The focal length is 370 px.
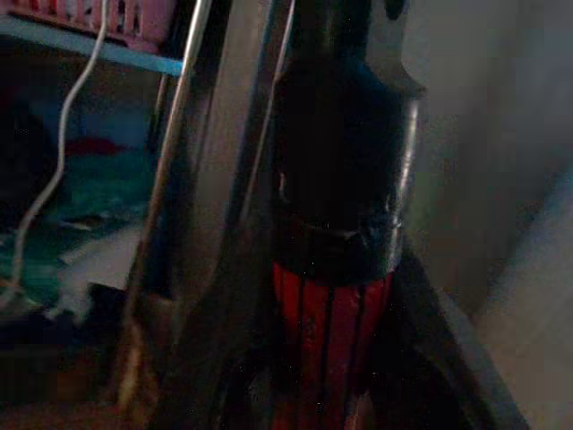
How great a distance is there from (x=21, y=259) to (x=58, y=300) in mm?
79

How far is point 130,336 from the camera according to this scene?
28.19 inches

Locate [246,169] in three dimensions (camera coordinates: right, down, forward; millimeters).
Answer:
(-52, -56, 452)

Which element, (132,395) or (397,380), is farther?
(132,395)

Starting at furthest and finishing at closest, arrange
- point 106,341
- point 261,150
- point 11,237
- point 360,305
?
point 106,341, point 11,237, point 261,150, point 360,305

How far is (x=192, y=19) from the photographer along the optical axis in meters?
0.52

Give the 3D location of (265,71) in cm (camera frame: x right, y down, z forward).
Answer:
(-2.7, -16.4, 41.2)

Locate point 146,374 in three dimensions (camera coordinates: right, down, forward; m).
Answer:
(-0.289, 0.324, 0.736)

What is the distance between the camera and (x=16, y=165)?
529 millimetres

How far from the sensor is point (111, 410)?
0.79 m

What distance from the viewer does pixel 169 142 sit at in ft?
1.93

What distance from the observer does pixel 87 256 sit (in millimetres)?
575

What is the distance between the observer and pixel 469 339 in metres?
0.06

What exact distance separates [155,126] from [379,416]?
0.84 metres

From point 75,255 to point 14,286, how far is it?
0.09 meters

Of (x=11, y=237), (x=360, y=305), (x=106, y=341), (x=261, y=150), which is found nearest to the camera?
(x=360, y=305)

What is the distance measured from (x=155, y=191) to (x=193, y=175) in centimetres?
7.2

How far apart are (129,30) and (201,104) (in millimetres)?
159

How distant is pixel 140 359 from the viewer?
723 mm

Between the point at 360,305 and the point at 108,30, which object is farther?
the point at 108,30

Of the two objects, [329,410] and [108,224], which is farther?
[108,224]

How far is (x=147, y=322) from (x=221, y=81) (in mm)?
496

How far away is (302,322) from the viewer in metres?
0.06
